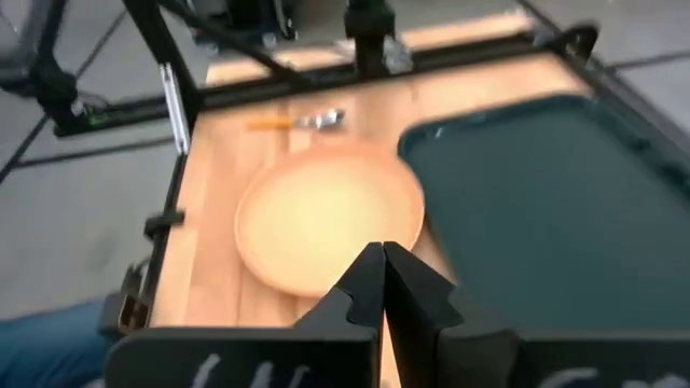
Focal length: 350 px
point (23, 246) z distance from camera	154 cm
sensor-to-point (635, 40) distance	207 cm
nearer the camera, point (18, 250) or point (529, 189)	point (529, 189)
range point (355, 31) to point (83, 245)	155 cm
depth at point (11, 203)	172 cm
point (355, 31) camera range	61 cm
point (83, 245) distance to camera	150 cm
